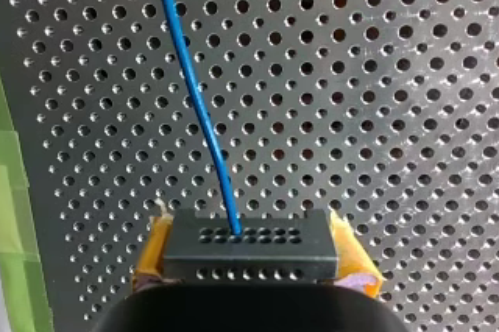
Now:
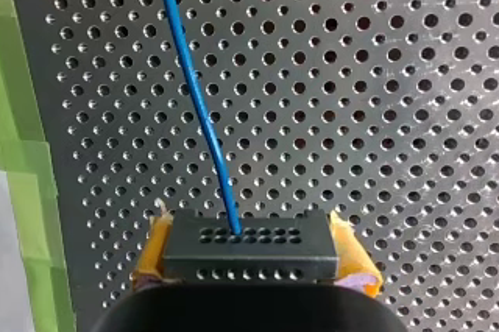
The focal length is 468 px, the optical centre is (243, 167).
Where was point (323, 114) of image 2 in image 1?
[301, 97]
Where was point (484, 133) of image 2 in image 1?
[464, 113]
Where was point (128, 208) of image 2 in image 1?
[103, 198]
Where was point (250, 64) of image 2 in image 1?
[225, 46]
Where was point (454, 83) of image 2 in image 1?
[433, 62]
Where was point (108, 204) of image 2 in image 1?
[81, 195]
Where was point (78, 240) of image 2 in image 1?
[52, 233]
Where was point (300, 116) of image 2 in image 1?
[277, 99]
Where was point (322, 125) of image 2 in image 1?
[300, 108]
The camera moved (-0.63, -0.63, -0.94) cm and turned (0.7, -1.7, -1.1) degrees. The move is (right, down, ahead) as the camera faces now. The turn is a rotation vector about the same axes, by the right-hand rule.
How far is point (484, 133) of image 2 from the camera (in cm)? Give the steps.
Same point in image 1: (464, 113)
Lens distortion: small
Without the rotation = (464, 113) rotated by (-0.7, 1.7, 1.1) degrees = (482, 122)
Parallax in y = 122 - 133 = -11 px
Pixels from centre = 122 - 167 = -45 px
Depth = (focal length * move down - pixels from centre * move ahead) / parallax = (468 * (-0.63) - (-45) * (-0.94)) / (-11) = (-294.84 - 42.3) / (-11) = -337.14 / (-11) = 30.6 cm
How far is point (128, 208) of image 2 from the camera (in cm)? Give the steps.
Same point in image 1: (103, 198)
Lens distortion: small
Without the rotation = (103, 198) rotated by (-0.7, 1.7, 1.1) degrees = (117, 201)
Parallax in x = 117 - 128 = -11 px
Pixels from centre = 117 - 243 = -126 px
Depth = (focal length * move right - pixels from centre * move ahead) / parallax = (468 * (-0.63) - (-126) * (-0.94)) / (-11) = (-294.84 - 118.44) / (-11) = -413.28 / (-11) = 37.6 cm
